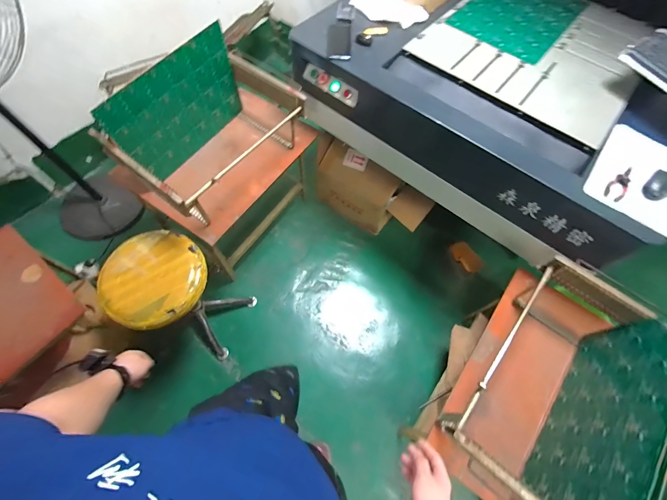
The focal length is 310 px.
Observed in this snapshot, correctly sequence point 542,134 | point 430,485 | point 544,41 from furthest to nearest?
point 544,41, point 542,134, point 430,485

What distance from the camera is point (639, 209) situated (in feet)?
2.543

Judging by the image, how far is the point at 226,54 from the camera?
43.59 inches

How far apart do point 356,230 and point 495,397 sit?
3.353 feet

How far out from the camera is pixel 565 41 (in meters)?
1.063

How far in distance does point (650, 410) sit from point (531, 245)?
583mm

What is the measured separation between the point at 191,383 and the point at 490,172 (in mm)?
1389

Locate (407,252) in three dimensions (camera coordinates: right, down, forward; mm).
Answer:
(382, 13, 1613)

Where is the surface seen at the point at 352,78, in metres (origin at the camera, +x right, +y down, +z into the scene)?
(0.060, -0.556, 1.006)

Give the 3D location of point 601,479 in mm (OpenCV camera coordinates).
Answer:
(511, 438, 593)

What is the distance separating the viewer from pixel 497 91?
0.948m

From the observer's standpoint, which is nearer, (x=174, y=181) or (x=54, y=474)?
(x=54, y=474)

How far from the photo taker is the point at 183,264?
3.294ft

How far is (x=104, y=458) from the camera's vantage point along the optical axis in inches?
8.57

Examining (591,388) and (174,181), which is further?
(174,181)

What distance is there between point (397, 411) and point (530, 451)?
0.640 m

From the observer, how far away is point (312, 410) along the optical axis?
1.363 m

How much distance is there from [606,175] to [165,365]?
167.2cm

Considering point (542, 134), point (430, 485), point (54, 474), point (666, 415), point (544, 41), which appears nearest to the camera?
point (54, 474)

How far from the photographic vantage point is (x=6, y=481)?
0.190 m

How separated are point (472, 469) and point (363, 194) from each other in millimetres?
1130

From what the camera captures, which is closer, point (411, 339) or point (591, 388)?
point (591, 388)

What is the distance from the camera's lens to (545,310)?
0.988m
